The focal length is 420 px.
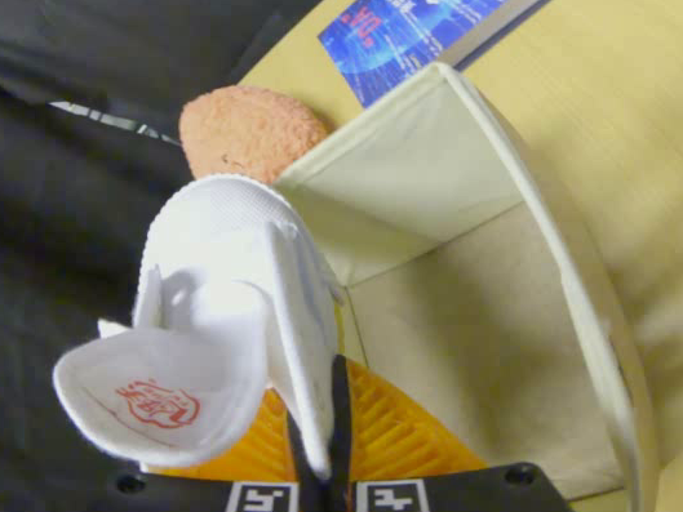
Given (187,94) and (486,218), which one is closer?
(486,218)

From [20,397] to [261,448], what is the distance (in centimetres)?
46.5

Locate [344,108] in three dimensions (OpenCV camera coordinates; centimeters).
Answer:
(0.4, -18.2, 43.2)

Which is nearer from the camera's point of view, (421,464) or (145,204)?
(421,464)

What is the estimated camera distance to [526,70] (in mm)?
305

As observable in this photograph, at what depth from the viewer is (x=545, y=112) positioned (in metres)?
0.293

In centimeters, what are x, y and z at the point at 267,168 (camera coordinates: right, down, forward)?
(-6.9, -9.3, 38.2)

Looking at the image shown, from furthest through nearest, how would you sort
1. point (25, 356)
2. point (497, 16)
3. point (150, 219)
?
1. point (150, 219)
2. point (25, 356)
3. point (497, 16)

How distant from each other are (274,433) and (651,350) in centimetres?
25.3

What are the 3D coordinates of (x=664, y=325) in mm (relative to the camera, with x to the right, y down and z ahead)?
(213, 61, 217)

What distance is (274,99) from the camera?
0.392 m

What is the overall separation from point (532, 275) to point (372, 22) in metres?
0.328

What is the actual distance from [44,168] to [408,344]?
0.592m

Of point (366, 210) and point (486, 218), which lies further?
point (486, 218)

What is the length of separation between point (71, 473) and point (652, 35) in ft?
2.524

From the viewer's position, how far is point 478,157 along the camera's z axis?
8.42 inches

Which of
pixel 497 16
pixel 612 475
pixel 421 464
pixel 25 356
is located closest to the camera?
pixel 421 464

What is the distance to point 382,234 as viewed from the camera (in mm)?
281

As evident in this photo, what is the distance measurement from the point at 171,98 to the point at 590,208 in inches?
27.00

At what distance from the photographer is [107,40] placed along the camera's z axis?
1.693ft

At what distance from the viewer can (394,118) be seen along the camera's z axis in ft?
0.562

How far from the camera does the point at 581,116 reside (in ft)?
0.894

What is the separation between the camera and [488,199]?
26.5 centimetres
